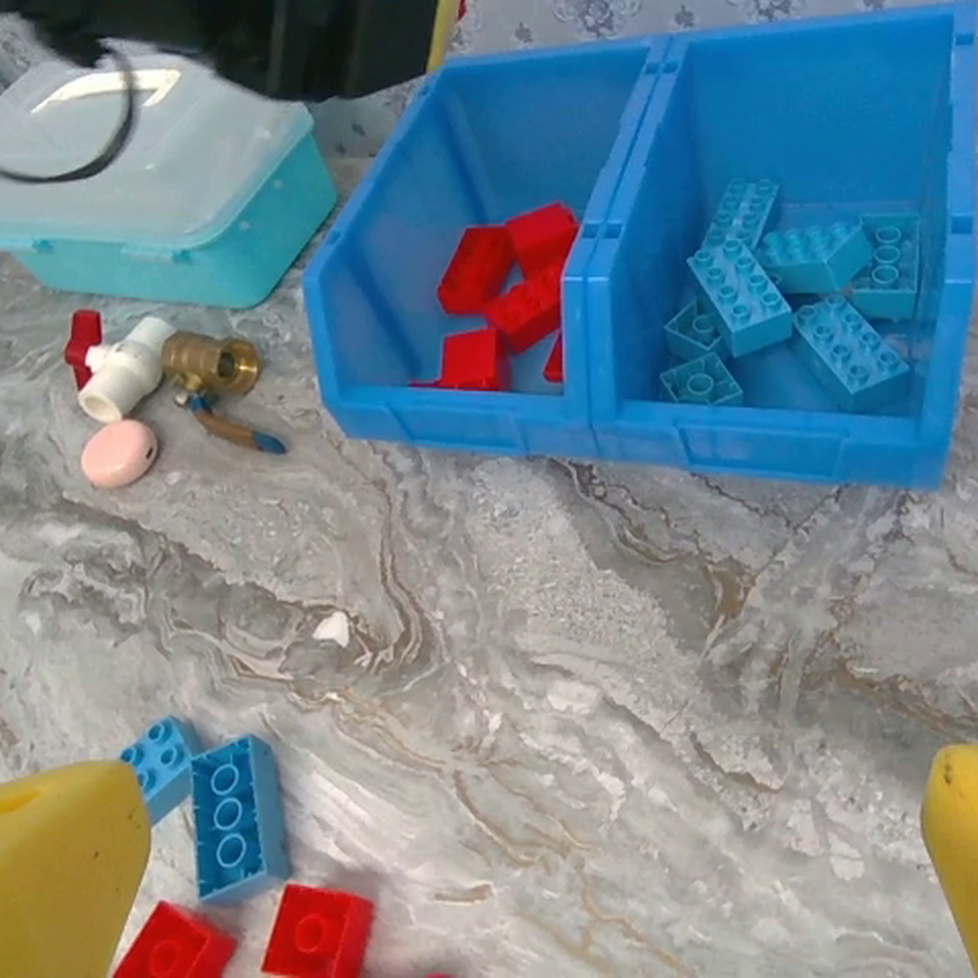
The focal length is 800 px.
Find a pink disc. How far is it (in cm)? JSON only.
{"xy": [115, 451], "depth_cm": 51.0}
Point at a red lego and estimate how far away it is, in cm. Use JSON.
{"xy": [314, 930], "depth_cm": 30.9}
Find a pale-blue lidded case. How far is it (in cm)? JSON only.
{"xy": [147, 192], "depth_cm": 51.7}
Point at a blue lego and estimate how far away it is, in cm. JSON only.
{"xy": [239, 818], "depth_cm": 34.1}
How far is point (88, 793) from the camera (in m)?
0.08
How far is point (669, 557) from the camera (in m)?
0.39
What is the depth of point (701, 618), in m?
0.36
